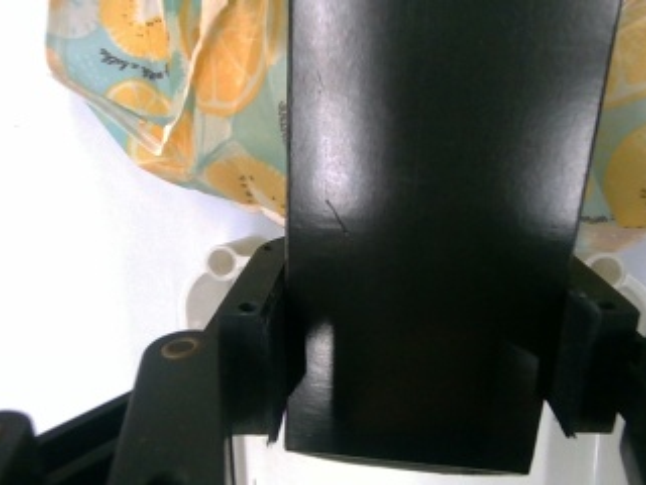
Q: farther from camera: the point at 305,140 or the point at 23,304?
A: Looks like the point at 23,304.
